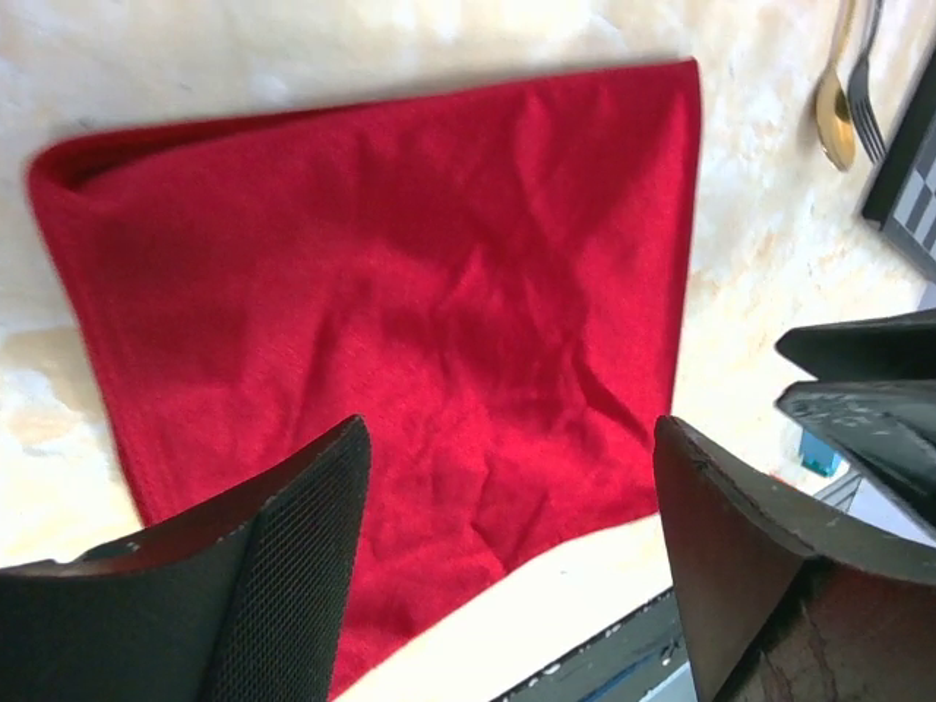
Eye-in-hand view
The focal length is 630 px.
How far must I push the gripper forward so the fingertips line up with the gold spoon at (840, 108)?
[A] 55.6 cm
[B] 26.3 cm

B

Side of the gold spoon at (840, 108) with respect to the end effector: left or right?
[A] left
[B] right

B

